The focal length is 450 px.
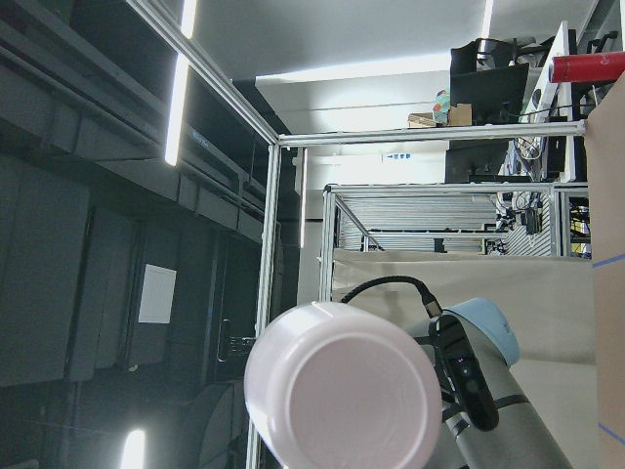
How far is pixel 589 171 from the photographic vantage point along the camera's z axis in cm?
121.2

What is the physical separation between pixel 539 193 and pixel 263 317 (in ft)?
4.327

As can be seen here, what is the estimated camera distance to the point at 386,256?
191.3cm

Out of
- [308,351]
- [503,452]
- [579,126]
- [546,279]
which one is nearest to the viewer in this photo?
[308,351]

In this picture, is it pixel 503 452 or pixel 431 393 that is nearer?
pixel 431 393

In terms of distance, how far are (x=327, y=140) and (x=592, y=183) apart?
0.755 m

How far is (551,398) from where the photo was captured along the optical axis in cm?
162.8

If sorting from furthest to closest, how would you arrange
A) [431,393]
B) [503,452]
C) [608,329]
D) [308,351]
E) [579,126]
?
[579,126] → [608,329] → [503,452] → [431,393] → [308,351]

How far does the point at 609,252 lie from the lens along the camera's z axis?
106.3cm

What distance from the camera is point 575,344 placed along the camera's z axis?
167.0cm

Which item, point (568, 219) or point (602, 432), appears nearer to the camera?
point (602, 432)

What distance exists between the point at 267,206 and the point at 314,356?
1.214 metres

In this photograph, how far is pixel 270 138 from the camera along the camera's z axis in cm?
142.7

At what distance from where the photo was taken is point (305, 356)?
25.4 centimetres

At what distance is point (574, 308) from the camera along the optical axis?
1.685 metres

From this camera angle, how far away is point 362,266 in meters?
1.918

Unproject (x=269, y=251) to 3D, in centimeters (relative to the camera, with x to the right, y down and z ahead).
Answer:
(-14.0, 5.8, 141.9)

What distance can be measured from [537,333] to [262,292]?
1.072 metres

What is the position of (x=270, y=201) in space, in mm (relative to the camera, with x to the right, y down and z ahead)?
(-140, -100, 1451)

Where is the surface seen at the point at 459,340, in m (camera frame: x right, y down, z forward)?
(0.113, 0.083, 0.350)

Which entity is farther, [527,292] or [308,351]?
[527,292]

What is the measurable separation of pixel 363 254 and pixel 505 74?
38.85 inches

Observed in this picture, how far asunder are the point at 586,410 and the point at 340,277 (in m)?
1.016
